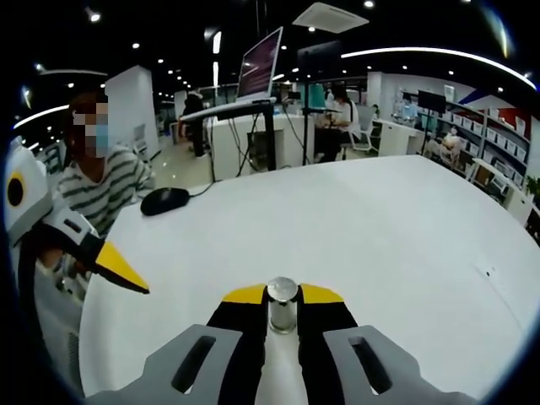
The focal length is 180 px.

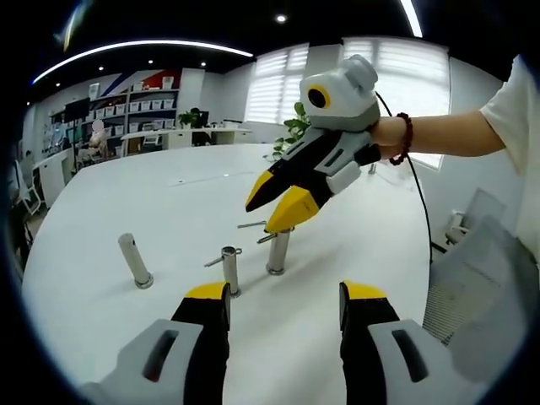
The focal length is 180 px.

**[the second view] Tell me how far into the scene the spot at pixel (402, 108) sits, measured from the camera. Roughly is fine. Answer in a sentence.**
It's about 1673 mm away.

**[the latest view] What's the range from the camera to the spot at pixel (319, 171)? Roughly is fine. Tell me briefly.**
Roughly 150 mm from the viewpoint.

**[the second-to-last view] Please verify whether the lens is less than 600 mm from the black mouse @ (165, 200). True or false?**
true

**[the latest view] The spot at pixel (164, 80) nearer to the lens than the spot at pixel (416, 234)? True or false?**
false

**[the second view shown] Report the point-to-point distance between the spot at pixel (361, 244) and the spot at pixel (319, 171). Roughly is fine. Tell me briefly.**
Around 208 mm, point to point.

